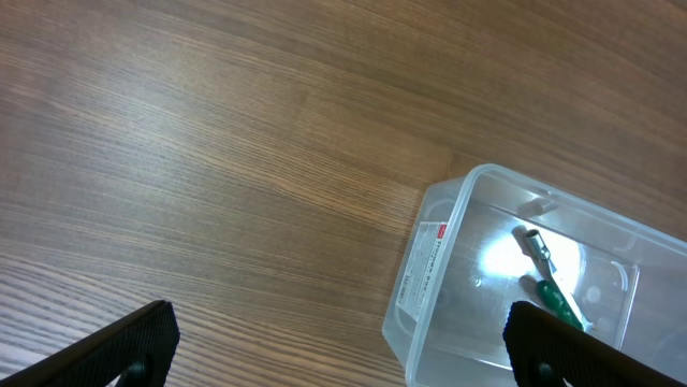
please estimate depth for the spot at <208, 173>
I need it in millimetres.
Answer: 320 mm
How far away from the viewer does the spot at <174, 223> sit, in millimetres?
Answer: 313 mm
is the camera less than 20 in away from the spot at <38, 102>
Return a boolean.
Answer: true
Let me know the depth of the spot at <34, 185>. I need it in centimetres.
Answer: 29.2 cm
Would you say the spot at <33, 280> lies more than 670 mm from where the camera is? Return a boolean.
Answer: false
